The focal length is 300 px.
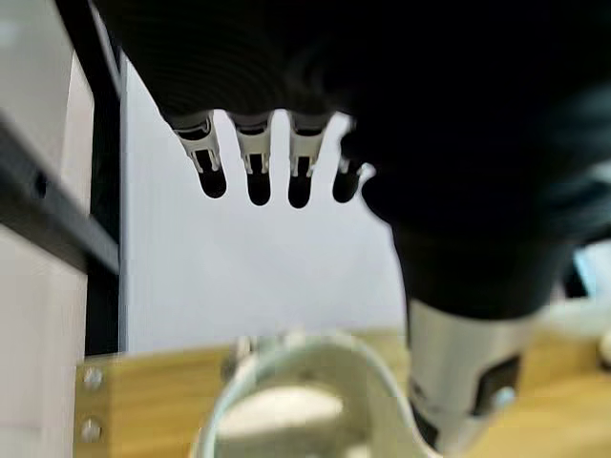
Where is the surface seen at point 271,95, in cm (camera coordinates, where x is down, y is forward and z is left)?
(-3.7, 7.2, 1.0)

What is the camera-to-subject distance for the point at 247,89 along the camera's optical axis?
7.1 cm

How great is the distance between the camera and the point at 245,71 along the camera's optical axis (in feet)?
0.21

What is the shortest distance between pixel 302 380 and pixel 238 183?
0.27 m

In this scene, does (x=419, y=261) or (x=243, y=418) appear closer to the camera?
(x=419, y=261)

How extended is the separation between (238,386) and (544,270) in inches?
6.02

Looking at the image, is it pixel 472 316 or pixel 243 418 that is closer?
pixel 472 316

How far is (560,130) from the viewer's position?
4.2 centimetres

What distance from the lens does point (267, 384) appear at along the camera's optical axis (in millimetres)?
175

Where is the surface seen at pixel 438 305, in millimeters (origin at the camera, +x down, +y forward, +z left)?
(14, 72, -31)

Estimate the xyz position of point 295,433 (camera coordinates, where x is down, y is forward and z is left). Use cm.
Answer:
(10.6, 17.0, 1.0)

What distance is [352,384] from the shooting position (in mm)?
129

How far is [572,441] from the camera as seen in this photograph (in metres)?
0.23

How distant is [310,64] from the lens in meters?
0.05

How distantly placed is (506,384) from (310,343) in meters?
0.07

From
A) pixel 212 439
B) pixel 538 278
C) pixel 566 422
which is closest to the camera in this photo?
pixel 538 278

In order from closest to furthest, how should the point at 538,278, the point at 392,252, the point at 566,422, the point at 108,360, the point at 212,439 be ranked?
the point at 538,278
the point at 212,439
the point at 108,360
the point at 566,422
the point at 392,252

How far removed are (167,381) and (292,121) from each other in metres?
0.19

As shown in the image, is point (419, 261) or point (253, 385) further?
point (253, 385)

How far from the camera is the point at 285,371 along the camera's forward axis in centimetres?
17.8

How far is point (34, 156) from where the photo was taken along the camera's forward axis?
189mm
